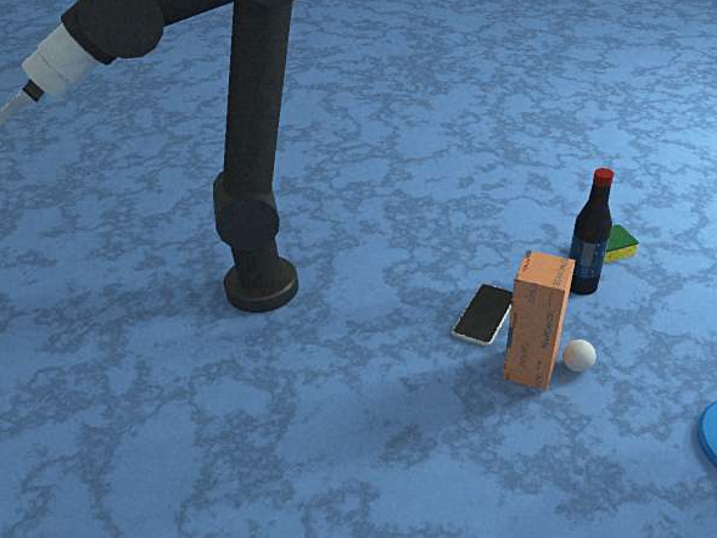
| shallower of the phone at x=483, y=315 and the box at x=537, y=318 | the box |
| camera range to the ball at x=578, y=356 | 952 millimeters |
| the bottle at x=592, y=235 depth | 1043 millimeters |
